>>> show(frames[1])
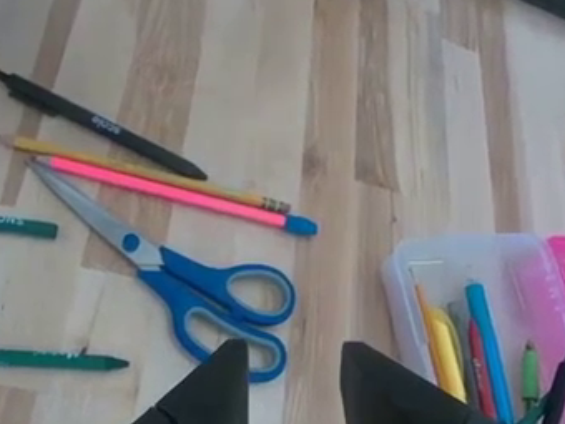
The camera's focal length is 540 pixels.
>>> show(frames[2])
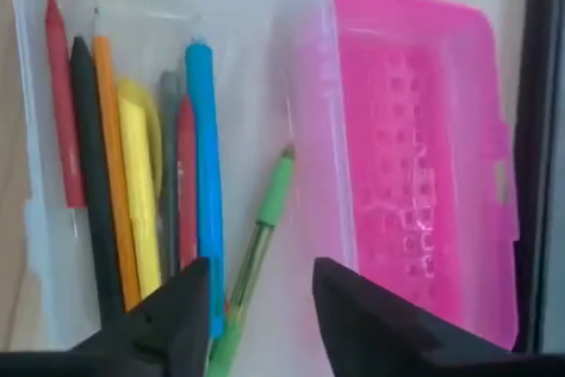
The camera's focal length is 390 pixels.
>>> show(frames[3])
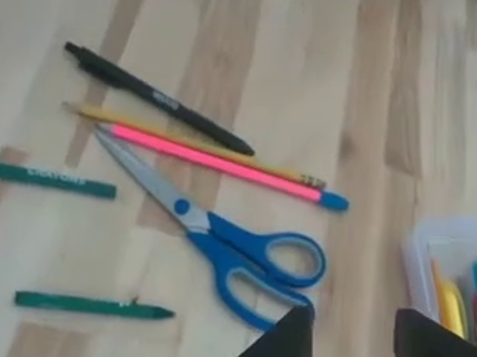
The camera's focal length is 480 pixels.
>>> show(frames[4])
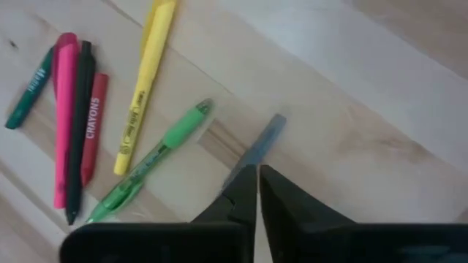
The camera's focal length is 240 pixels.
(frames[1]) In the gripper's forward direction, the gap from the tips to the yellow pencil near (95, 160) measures 24 cm.
